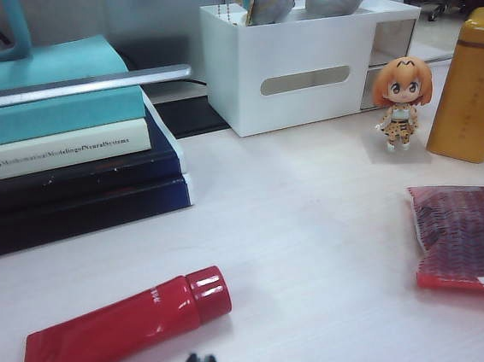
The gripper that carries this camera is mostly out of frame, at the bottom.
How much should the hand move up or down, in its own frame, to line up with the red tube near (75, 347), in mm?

95 down

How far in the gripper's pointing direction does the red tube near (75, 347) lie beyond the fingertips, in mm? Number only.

86

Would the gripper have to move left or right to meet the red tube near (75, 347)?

left

